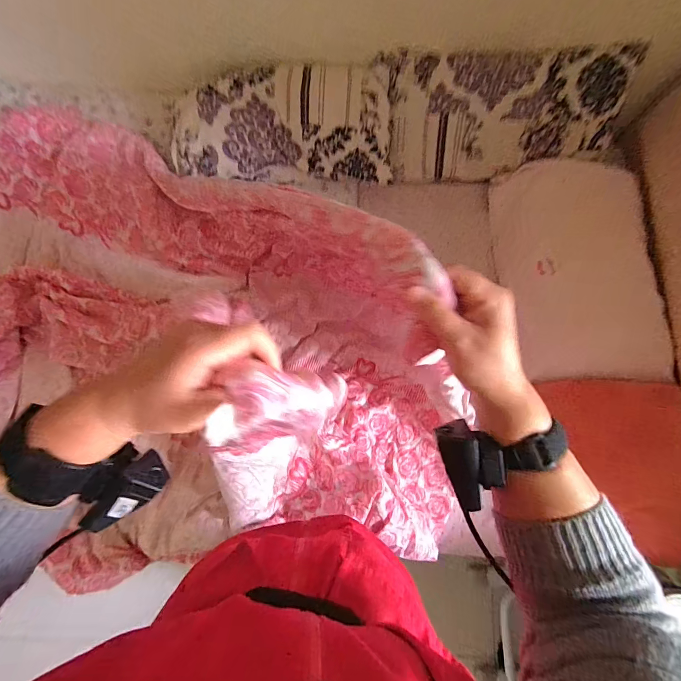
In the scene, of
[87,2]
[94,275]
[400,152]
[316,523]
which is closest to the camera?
[316,523]

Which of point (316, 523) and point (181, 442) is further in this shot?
point (181, 442)

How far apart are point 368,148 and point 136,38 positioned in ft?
3.511

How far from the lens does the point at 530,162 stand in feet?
3.211

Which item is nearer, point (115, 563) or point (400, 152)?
point (115, 563)

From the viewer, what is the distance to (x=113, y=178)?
0.926 metres

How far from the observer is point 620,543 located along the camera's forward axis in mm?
274

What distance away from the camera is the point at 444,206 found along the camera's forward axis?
106.1 cm

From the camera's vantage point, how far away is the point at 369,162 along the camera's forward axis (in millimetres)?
956

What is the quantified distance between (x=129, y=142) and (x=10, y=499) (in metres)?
1.001

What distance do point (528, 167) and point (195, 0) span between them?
1357 mm

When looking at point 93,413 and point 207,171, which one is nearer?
point 93,413

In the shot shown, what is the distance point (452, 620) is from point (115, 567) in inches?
28.32

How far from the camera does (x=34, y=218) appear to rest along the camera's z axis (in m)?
0.898

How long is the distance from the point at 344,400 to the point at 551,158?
2.774 feet

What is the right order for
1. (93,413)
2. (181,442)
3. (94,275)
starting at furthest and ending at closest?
(94,275), (181,442), (93,413)

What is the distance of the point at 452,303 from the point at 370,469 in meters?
0.562

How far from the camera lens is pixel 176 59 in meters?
1.411

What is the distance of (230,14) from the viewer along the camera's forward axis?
1392 millimetres

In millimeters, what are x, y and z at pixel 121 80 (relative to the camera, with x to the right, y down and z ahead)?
(-799, -949, 1330)

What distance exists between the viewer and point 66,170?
35.66 inches

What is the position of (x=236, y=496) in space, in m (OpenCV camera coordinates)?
(-0.207, 0.311, 0.728)

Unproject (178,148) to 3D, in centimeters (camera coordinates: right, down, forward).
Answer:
(-40.5, -48.1, 91.1)
